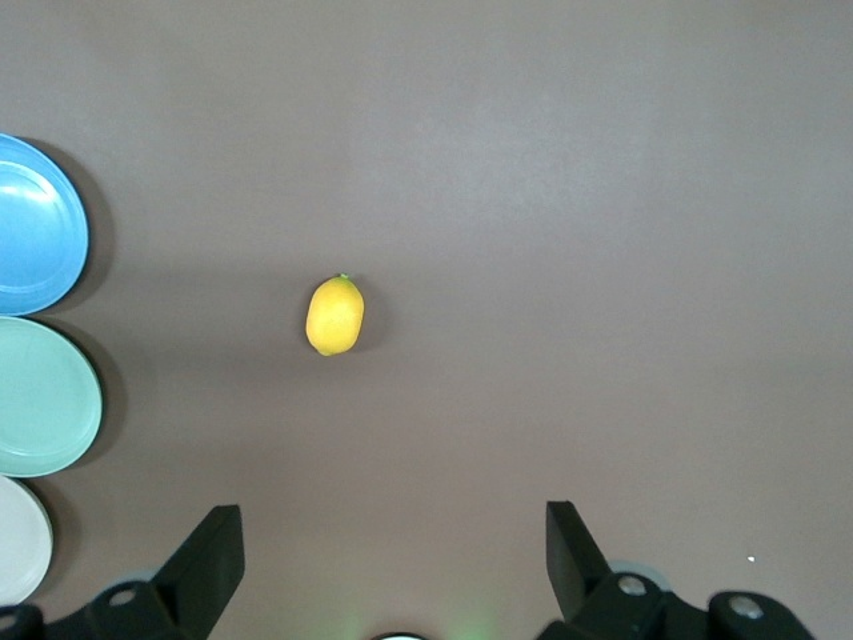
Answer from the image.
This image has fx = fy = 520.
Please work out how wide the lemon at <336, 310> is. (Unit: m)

0.059 meters

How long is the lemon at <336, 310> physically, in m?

0.093 meters

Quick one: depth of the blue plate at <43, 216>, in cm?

56.3 centimeters

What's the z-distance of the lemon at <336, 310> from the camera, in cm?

54.7 centimeters

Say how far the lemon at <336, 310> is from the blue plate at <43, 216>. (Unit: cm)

34.4 centimeters

